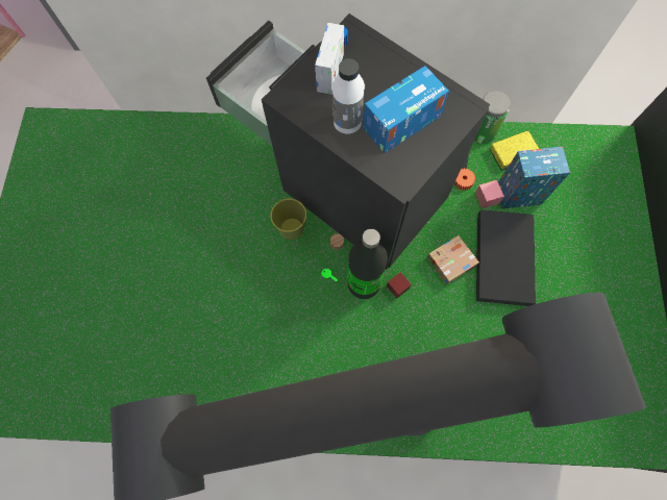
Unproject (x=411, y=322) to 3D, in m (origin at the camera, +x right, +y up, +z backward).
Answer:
(0.173, -0.162, -1.149)

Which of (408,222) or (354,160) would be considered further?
(408,222)

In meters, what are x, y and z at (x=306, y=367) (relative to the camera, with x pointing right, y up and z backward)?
(-0.058, -0.255, -1.120)

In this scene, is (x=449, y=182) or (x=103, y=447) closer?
(x=449, y=182)

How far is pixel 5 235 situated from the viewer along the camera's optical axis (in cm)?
123.1

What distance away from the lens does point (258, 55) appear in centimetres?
116.1

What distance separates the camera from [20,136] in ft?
4.331

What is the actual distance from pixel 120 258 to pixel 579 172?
1.126 m

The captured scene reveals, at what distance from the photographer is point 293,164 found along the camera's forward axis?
3.476ft

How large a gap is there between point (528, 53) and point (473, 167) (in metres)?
0.535

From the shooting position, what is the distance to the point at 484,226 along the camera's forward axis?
119.0cm

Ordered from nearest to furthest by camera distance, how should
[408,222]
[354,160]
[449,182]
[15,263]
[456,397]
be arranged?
1. [456,397]
2. [354,160]
3. [408,222]
4. [449,182]
5. [15,263]

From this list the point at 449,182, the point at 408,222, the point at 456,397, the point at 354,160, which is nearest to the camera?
the point at 456,397

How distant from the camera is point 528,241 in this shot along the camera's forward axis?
1177 mm

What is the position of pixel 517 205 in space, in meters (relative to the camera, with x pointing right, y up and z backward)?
(0.438, 0.105, -1.225)

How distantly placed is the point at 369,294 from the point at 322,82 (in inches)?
18.33

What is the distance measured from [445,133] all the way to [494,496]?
1.299m

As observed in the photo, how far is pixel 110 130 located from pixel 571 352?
123.7 centimetres

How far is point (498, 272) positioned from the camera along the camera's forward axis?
3.785 ft

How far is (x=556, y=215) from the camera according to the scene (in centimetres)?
122.8

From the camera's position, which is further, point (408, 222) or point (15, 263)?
point (15, 263)

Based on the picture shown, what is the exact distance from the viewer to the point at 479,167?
1272 millimetres

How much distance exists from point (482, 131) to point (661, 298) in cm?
55.3
